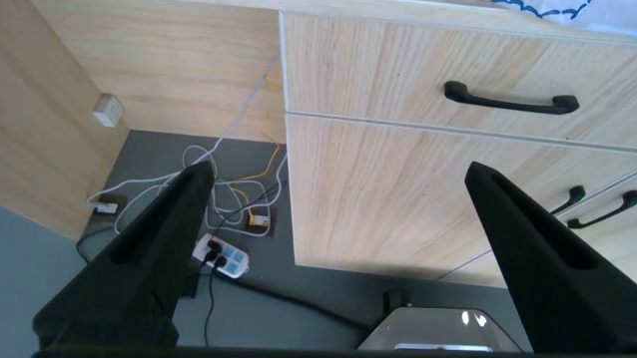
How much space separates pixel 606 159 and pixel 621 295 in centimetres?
43.5

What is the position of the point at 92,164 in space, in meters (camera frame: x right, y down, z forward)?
(-0.708, -0.047, 1.027)

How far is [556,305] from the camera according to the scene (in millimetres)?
81

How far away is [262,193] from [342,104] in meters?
0.784

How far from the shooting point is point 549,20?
0.812 ft

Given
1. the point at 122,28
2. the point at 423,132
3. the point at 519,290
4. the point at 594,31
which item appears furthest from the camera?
the point at 122,28

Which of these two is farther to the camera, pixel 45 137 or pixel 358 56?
pixel 45 137

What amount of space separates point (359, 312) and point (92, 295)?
3.198ft

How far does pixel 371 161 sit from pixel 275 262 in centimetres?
66.4

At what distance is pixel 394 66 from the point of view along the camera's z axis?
0.306 metres

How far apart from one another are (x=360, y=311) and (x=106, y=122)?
3.240ft

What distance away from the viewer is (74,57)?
92.0 cm

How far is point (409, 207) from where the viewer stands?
1.864 feet

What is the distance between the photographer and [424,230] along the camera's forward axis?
0.656 meters

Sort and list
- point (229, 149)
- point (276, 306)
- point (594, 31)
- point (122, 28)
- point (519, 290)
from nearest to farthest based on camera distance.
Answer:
point (519, 290) → point (594, 31) → point (122, 28) → point (276, 306) → point (229, 149)

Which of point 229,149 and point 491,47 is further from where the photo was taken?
point 229,149

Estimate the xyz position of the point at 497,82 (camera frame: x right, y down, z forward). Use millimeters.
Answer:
(169, -91, 312)

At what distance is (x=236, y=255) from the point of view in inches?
39.42

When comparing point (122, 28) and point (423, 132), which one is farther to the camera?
point (122, 28)

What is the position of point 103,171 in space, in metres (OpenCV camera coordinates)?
(-0.706, -0.026, 1.077)

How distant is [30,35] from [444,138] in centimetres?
97.9

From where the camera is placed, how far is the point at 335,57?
0.996ft

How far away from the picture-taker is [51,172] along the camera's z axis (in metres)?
0.893
